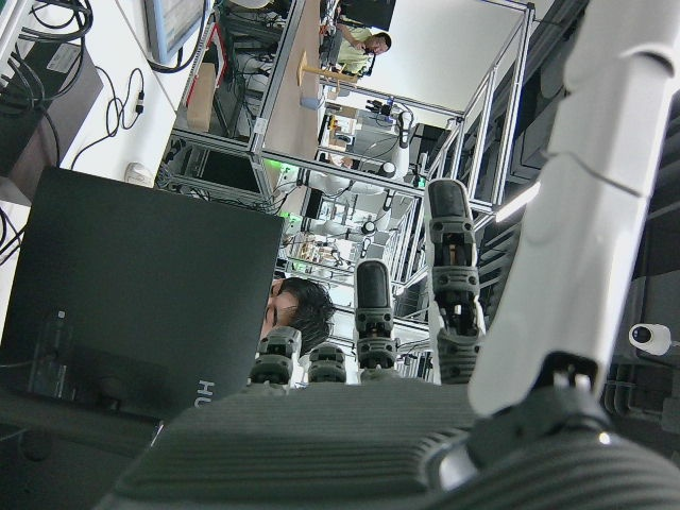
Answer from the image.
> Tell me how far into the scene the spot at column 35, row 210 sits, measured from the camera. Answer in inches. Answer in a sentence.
The distance from the camera to the spot at column 35, row 210 is 24.0 in.
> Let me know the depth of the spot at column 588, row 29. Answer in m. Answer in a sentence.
The spot at column 588, row 29 sits 0.083 m from the camera.
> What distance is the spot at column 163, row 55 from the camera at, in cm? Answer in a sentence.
Seen from the camera, the spot at column 163, row 55 lies at a depth of 103.8 cm.
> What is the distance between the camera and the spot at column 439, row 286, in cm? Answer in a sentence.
Measured from the camera, the spot at column 439, row 286 is 17.5 cm away.
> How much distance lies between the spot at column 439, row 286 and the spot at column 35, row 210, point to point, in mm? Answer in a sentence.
The spot at column 35, row 210 lies at a distance from the spot at column 439, row 286 of about 605 mm.
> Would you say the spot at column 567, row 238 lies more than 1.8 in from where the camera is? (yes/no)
Yes
